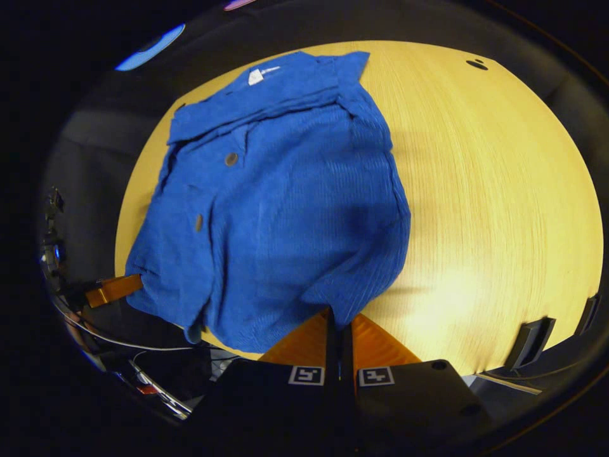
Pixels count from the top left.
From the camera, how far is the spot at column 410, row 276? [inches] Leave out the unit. 6.4
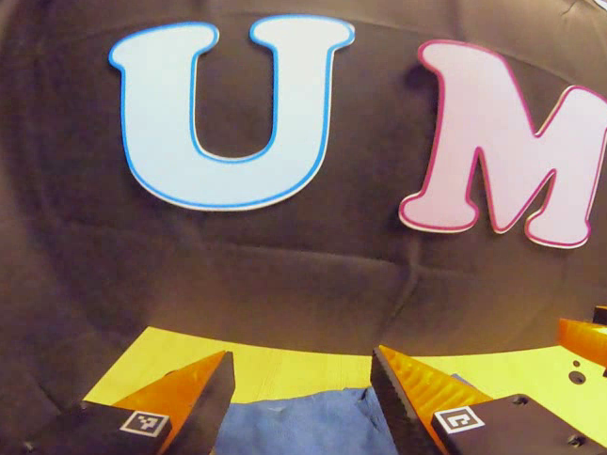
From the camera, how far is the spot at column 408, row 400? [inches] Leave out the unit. 3.4
